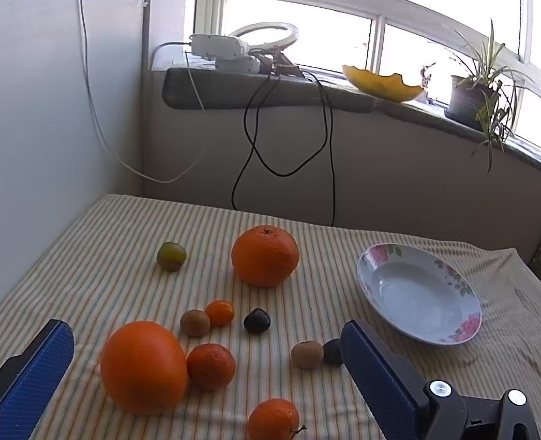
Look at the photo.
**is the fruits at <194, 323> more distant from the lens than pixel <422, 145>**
no

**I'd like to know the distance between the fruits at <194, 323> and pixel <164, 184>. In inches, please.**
Looks like 18.1 in.

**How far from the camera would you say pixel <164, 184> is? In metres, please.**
Close to 0.662 m.

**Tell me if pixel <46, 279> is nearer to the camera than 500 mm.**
yes

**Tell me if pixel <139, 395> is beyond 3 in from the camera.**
yes

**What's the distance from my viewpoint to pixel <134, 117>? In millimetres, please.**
Pixel <134, 117> sits about 551 mm away.

